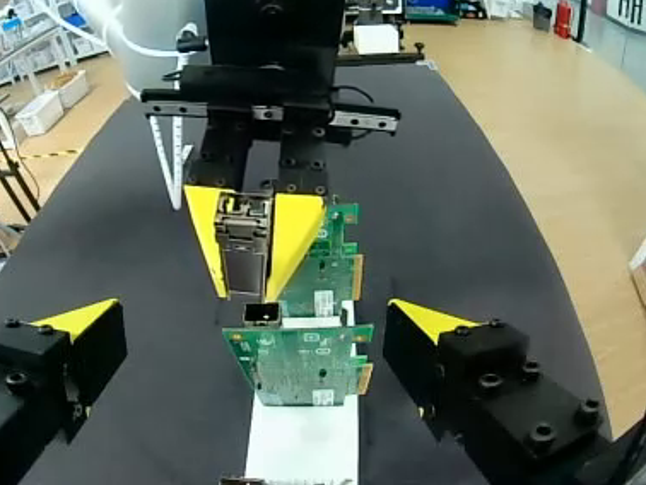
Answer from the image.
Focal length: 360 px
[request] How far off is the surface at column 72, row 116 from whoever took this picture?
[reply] 233 cm
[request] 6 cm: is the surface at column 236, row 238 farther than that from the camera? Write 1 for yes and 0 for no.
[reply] 1
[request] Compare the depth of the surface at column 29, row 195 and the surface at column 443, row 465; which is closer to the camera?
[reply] The surface at column 443, row 465
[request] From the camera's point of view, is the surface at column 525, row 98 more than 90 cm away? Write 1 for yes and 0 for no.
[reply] 1
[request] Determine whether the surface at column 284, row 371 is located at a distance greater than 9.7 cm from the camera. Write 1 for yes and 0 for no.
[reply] 1
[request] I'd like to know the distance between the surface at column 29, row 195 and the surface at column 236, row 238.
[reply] 169 cm
